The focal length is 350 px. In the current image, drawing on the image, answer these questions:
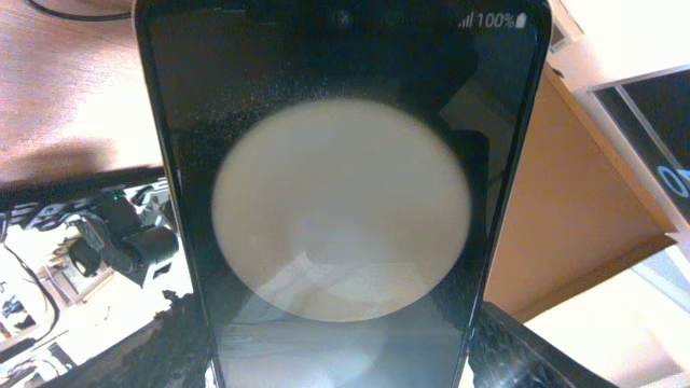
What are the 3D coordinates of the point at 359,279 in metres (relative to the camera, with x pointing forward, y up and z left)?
(0.085, -0.021, -0.003)

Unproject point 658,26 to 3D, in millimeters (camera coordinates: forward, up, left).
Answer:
(480, 233, -432)

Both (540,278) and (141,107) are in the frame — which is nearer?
(141,107)

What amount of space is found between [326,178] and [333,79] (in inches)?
0.79

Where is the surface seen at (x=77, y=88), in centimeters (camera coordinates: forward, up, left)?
(33.9, 10.4, 26.3)

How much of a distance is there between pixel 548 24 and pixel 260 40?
5.2 cm

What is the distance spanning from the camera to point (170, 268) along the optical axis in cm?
54.6

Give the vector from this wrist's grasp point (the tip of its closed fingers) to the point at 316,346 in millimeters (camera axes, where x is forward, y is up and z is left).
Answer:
(0, -8, 7)

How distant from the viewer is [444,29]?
0.205 ft

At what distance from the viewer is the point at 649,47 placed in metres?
0.52

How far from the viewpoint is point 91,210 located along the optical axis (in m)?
0.51

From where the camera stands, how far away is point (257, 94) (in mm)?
68

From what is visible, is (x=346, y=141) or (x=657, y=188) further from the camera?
(x=657, y=188)

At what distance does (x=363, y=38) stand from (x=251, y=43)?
0.068ft

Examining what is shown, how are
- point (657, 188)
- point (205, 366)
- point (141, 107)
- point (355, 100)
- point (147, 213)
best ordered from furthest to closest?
1. point (657, 188)
2. point (147, 213)
3. point (141, 107)
4. point (205, 366)
5. point (355, 100)

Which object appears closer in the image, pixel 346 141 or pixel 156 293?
pixel 346 141

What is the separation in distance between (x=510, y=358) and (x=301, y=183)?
5.8 cm

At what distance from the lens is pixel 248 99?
68 millimetres

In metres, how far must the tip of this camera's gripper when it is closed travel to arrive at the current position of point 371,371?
0.02

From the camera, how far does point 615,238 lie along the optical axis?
837 mm

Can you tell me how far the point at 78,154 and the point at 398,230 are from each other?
1.654 feet

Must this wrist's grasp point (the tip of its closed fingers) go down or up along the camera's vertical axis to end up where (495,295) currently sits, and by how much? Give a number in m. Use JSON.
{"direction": "down", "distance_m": 0.222}

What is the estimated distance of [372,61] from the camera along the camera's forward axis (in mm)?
65

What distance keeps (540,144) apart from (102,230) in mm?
927

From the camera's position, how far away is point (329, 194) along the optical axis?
76mm

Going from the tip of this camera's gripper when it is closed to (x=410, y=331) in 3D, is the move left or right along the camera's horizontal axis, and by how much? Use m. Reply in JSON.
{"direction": "right", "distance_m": 0.018}

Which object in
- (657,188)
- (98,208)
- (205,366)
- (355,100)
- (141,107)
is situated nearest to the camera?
(355,100)
